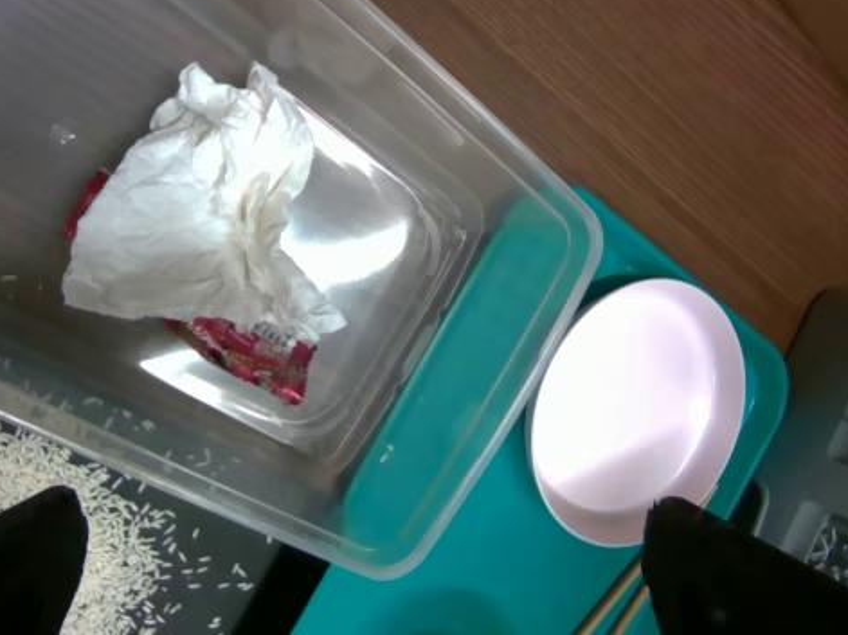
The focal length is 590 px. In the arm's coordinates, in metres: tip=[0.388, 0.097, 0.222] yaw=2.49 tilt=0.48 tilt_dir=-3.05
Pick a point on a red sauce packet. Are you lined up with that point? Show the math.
Red sauce packet: at (267, 358)
Where the gripper would land: (218, 331)
Error right in the image ≈ 0.024 m
Error up in the image ≈ -0.015 m
Image right, in the arm's axes = (cos(yaw), sin(yaw)) = (cos(2.49), sin(2.49)) = (-0.795, 0.606)
Image up, in the arm's axes = (-sin(yaw), cos(yaw)) = (-0.606, -0.795)
Move = error right · image right + error up · image up = 0.024 · (-0.795, 0.606) + (-0.015) · (-0.606, -0.795) = (-0.010, 0.026) m
Target = tip + move = (0.388, 0.097) + (-0.010, 0.026) = (0.378, 0.123) m
Length of the move = √((-0.010)² + 0.026²) = 0.028 m
Lined up (within 0.02 m)? 0.028 ≥ 0.02, so no
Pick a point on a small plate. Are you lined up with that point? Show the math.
Small plate: at (640, 402)
Where the gripper would land: (218, 331)
Error right in the image ≈ 0.290 m
Error up in the image ≈ -0.069 m
Image right, in the arm's axes = (cos(yaw), sin(yaw)) = (cos(2.49), sin(2.49)) = (-0.795, 0.606)
Image up, in the arm's axes = (-sin(yaw), cos(yaw)) = (-0.606, -0.795)
Move = error right · image right + error up · image up = 0.290 · (-0.795, 0.606) + (-0.069) · (-0.606, -0.795) = (-0.189, 0.231) m
Target = tip + move = (0.388, 0.097) + (-0.189, 0.231) = (0.199, 0.328) m
Length of the move = √((-0.189)² + 0.231²) = 0.298 m
Lined up (within 0.02 m)? 0.298 ≥ 0.02, so no
